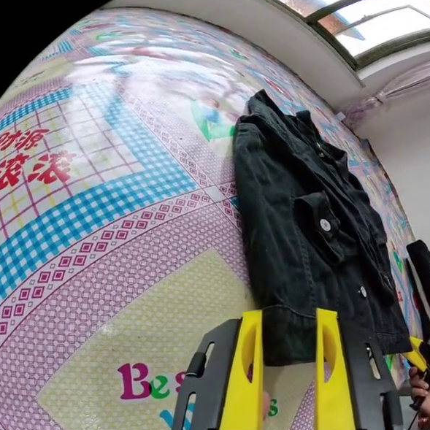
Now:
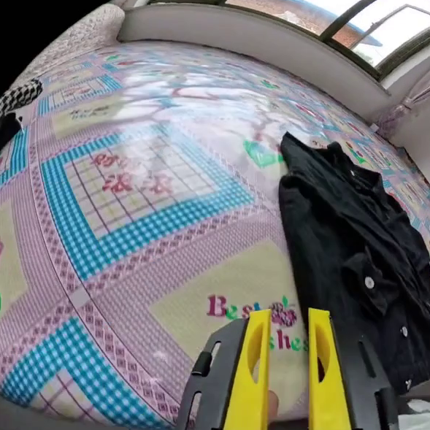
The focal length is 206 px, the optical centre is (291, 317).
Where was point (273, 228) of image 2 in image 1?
[220, 233]
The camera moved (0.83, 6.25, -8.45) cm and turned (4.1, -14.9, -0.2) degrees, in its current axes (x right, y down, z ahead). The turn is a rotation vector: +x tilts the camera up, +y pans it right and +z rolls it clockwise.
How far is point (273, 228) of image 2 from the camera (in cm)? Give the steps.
Match in image 1: (220, 233)
Lens distortion: too large to triangulate
Depth by eye: about 29.2 cm
